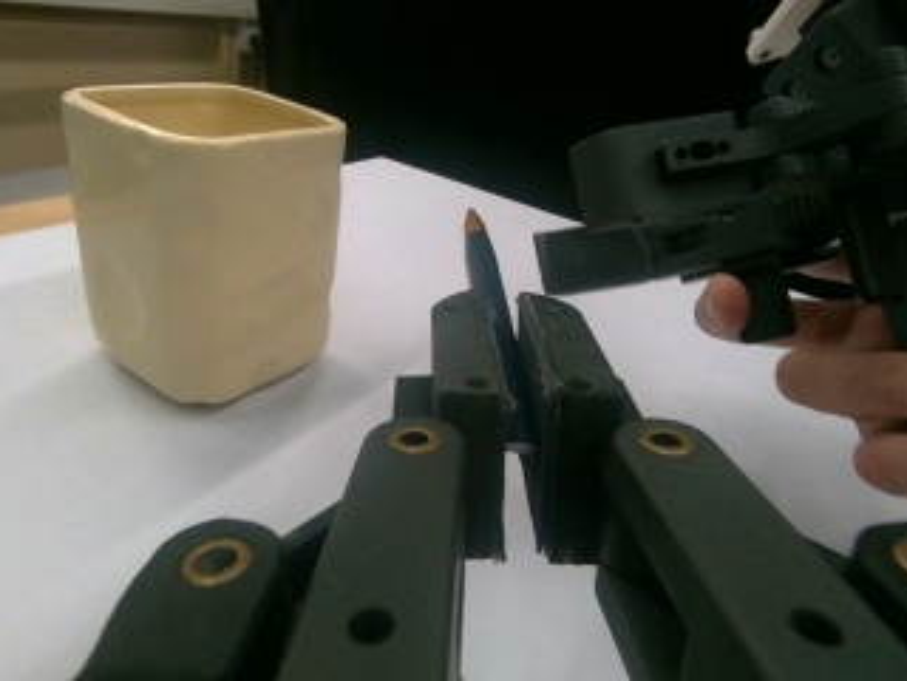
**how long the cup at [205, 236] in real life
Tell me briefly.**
I'd say 13.9 centimeters.

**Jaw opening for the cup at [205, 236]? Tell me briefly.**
9.8 centimeters, roughly.

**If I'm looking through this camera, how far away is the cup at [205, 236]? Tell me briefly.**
Estimated at 21.1 centimeters.

